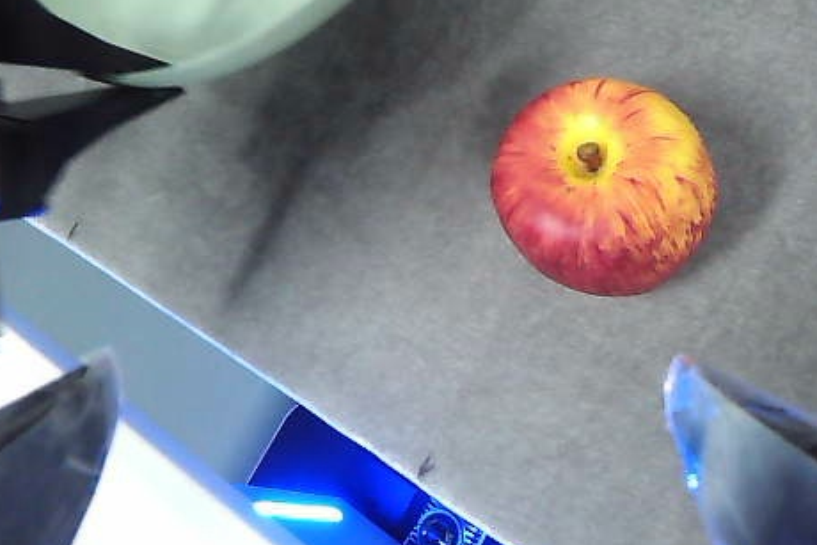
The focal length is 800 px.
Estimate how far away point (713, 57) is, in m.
0.311
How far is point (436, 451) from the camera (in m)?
0.311
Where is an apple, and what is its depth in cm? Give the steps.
Pixel: (604, 178)
Opposite edges: (526, 107), (682, 263)
Span in the image = sqrt((682 - 526)**2 + (263 - 107)**2) = 221 px
True span ~ 7.1 cm
Depth = focal length * true span / span in the image = 800 * 7.1 / 221 = 25.7 cm
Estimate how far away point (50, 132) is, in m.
0.252
